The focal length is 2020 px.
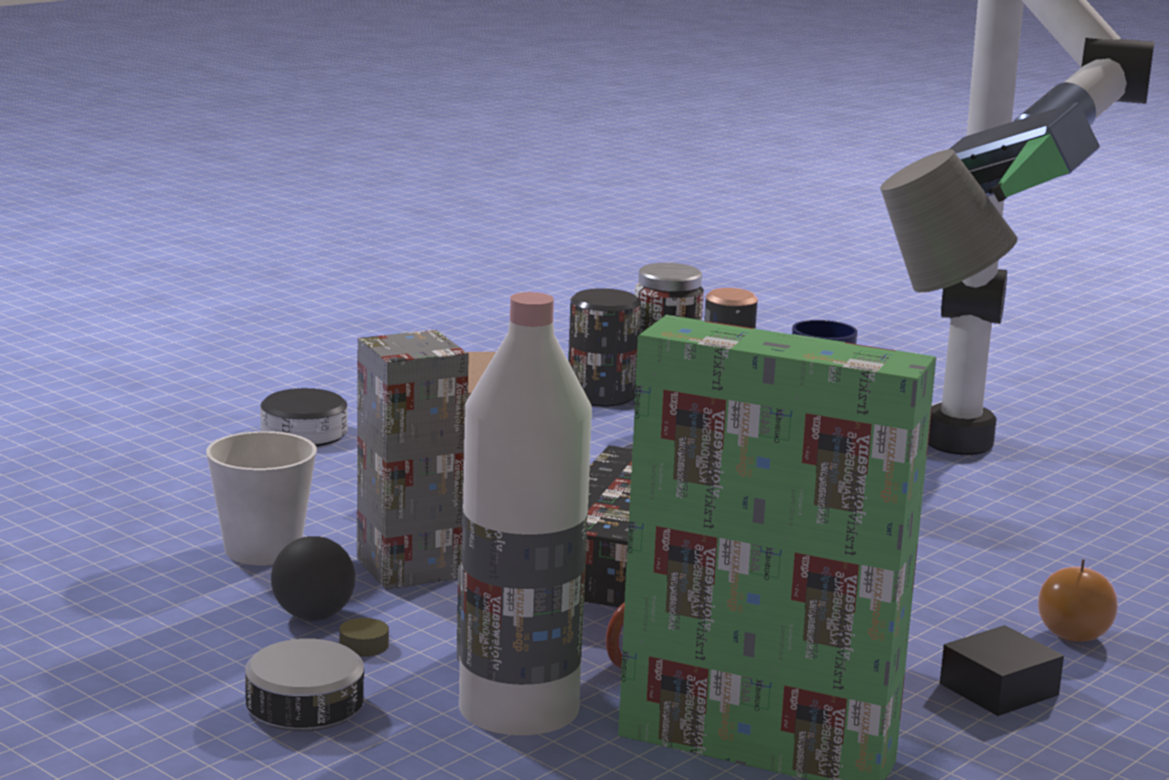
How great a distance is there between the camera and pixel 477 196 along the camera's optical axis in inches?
117.34

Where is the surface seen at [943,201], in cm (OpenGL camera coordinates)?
(27.9, 14.6, -157.0)

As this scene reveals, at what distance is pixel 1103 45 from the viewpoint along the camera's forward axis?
5.715 feet

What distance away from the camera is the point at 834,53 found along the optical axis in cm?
435.3

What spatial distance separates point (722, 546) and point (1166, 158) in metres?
2.310

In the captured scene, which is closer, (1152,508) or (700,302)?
(1152,508)

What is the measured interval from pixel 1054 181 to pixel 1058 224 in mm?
294

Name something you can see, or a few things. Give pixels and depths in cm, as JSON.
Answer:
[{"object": "can", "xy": [306, 415], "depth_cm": 195.7}, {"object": "bottle", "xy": [524, 532], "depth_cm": 138.9}]

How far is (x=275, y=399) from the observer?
1.992 metres

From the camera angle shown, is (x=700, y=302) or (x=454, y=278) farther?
(x=454, y=278)

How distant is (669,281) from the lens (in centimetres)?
211.8

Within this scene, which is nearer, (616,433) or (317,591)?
(317,591)

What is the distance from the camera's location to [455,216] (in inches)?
112.82

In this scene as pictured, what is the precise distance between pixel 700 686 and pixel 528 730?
130 millimetres

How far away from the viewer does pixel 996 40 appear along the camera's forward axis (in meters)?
1.851

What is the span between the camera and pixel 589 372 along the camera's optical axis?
2.103 metres

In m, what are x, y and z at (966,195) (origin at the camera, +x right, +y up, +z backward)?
(0.298, 0.151, -1.575)

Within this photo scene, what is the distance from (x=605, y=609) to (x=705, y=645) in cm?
25.8
